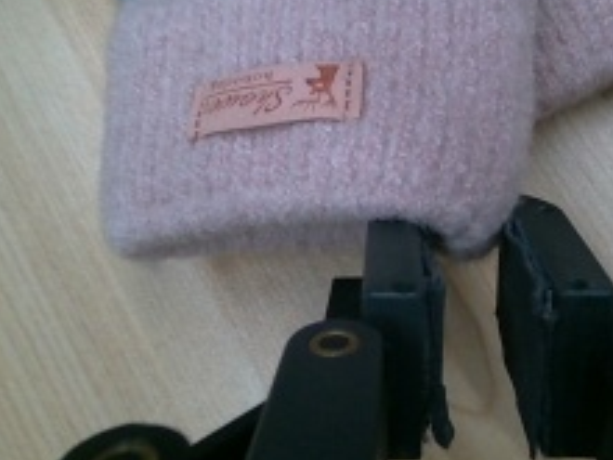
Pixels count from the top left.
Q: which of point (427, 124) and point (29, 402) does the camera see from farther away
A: Point (29, 402)
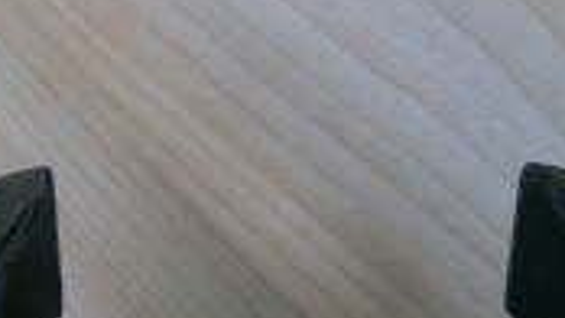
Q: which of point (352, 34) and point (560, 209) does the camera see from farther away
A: Point (352, 34)
